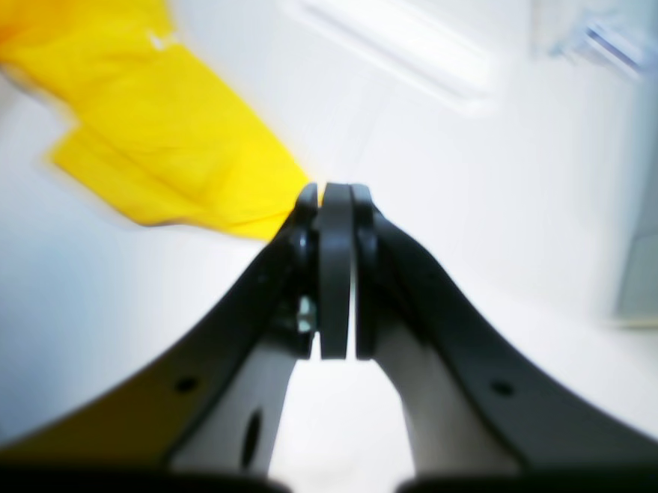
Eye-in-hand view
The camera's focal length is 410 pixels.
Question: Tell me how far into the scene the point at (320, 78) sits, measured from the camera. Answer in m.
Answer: 0.414 metres.

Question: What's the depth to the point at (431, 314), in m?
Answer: 0.072 metres.

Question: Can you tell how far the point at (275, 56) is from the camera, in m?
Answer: 0.407 metres.

